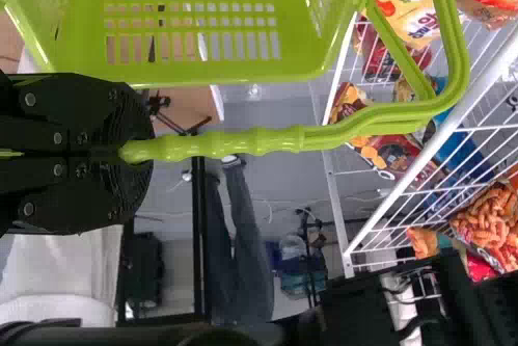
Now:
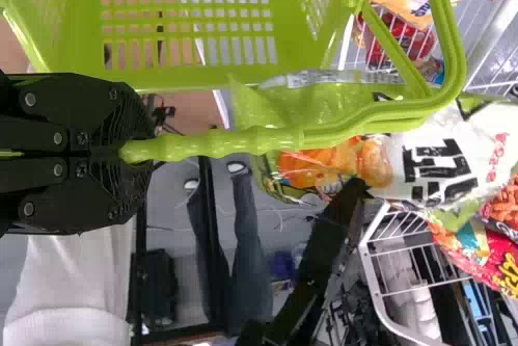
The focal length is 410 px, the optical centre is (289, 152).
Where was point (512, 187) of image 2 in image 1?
[494, 218]
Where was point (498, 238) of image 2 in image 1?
[478, 263]
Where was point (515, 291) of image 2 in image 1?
hidden
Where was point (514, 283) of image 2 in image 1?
hidden
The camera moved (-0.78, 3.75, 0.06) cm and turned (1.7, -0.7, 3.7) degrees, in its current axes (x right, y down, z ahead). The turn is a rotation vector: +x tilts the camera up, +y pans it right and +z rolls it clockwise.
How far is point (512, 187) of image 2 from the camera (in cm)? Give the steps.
In image 1: (494, 218)
Lens distortion: small
Without the rotation = (494, 218) rotated by (-1.7, 0.7, -3.7) degrees = (506, 217)
Disparity in y = 217 - 187 = 30 px
Pixels from centre = 217 - 152 = 65 px
Depth = (focal length · move down - pixels from centre · move ahead) / disparity = (410 · 3.75 - 65 · 0.06) / 30 = (1537.5 - 3.9) / 30 = 1533.6 / 30 = 51.1 cm
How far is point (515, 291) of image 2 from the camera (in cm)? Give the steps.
In image 1: hidden, so can't triangulate
Depth by eye ≈ 62.9 cm
